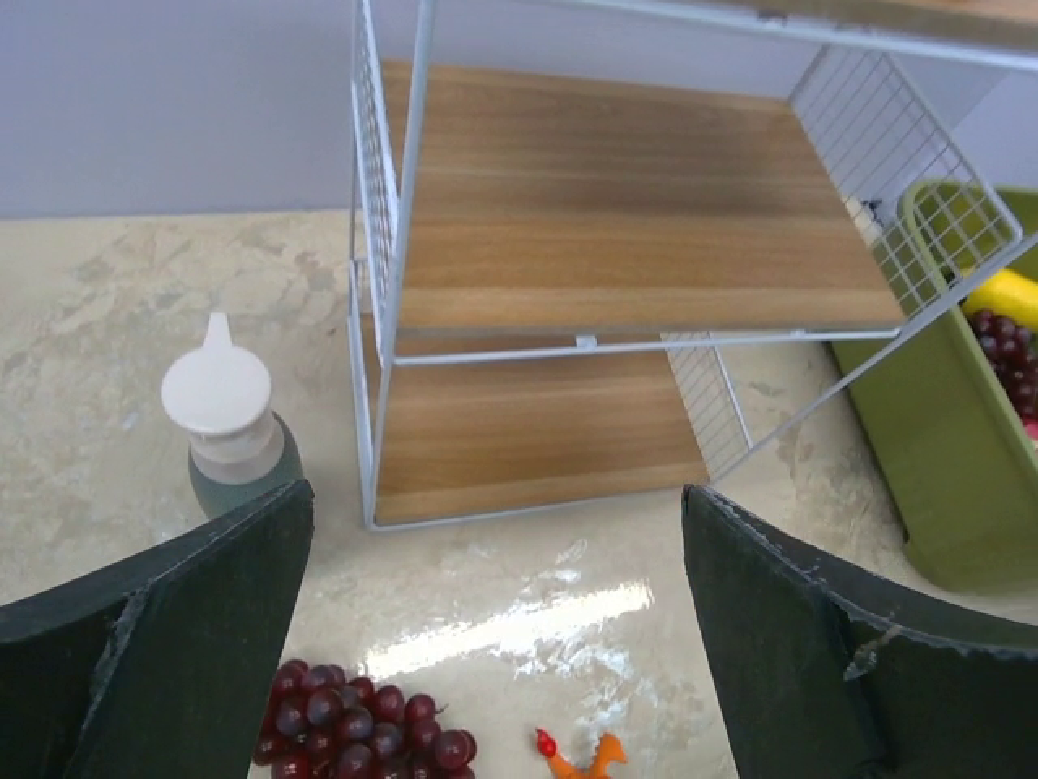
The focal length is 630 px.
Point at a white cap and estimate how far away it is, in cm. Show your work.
Pixel: (218, 388)
Edges: (189, 352), (259, 450)
Size in the image = √((259 − 189)² + (450 − 352)²) = 120 px
Actual size ≈ 5.9 cm
Distance = focal length × actual size ÷ size in the image = 630 × 5.9 ÷ 120 = 31.0 cm
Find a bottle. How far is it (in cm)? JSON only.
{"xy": [244, 453], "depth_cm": 31.9}
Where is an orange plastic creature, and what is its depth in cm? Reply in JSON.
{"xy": [610, 753], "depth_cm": 41.6}
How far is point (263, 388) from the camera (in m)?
0.295
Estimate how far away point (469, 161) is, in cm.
33.8
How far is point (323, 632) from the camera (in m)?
0.439
